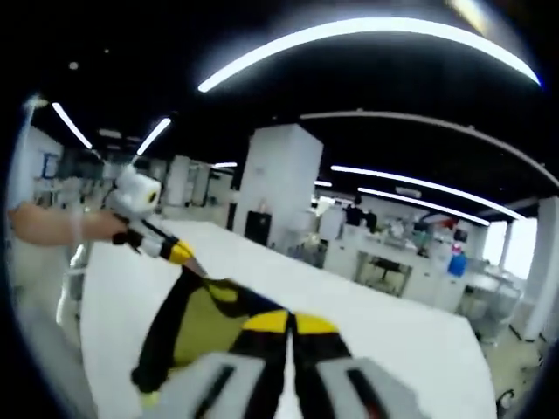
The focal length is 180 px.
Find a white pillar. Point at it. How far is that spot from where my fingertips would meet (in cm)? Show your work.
Where the fingertips would meet: pixel (302, 300), depth ≈ 12.8 cm
White pillar: pixel (282, 166), depth ≈ 292.4 cm
Forward = object depth - fingertip depth = 292.4 - 12.8 = 279.6 cm
Right of the fingertips ≈ -9.0 cm
Down from the fingertips ≈ -103.6 cm
Straight-line distance = √(forward² + right² + down²) = √(279.6² + (-9.0)² + (-103.6)²) = 298.3 cm
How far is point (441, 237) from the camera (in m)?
4.566
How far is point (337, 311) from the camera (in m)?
0.648
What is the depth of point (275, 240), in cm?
300.6
